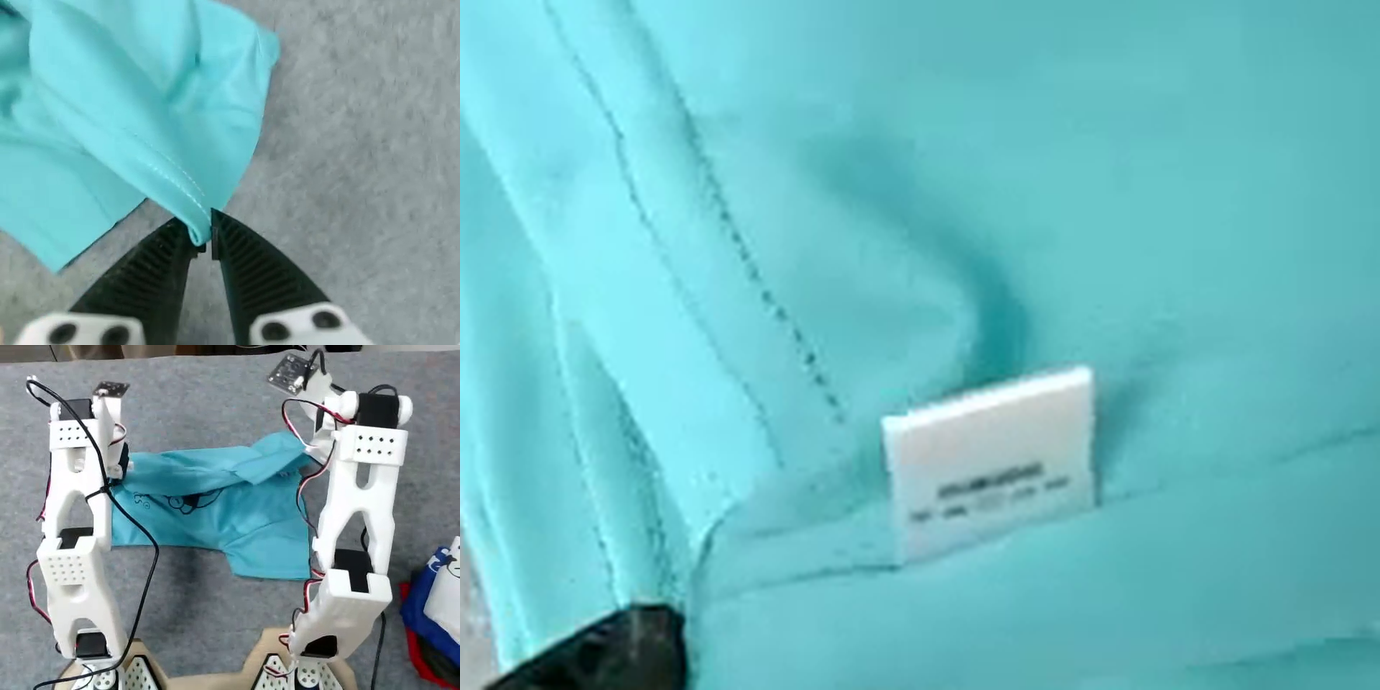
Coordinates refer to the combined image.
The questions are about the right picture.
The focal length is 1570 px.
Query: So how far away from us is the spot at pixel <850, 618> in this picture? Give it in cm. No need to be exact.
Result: It's 13 cm away.
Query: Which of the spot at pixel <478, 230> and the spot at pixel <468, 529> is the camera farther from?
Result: The spot at pixel <468, 529>, it's more distant.
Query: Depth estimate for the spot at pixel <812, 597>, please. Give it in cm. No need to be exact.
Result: Around 13 cm.
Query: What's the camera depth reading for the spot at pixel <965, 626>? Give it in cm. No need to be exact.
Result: 13 cm or so.
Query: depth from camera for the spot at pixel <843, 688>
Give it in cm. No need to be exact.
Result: Roughly 13 cm.
